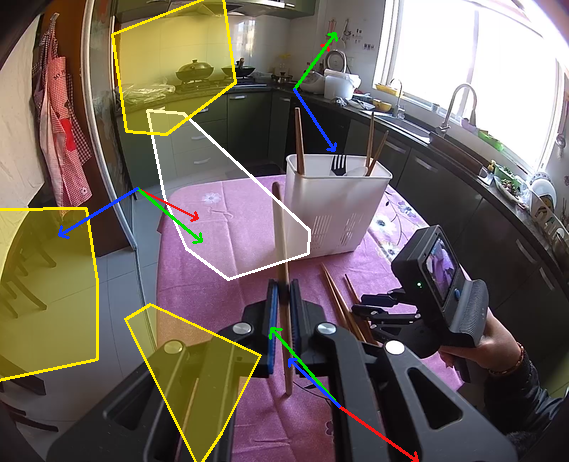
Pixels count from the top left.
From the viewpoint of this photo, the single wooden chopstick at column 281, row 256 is 13cm away.
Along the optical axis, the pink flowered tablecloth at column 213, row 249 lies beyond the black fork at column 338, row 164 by 5cm.
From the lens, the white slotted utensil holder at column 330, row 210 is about 29cm away.
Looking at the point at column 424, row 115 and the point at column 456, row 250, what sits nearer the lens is the point at column 456, row 250.
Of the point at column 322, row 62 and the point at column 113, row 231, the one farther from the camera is the point at column 322, row 62.
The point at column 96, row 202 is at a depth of 86cm.
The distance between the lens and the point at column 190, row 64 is 122cm.
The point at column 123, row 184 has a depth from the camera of 125cm.
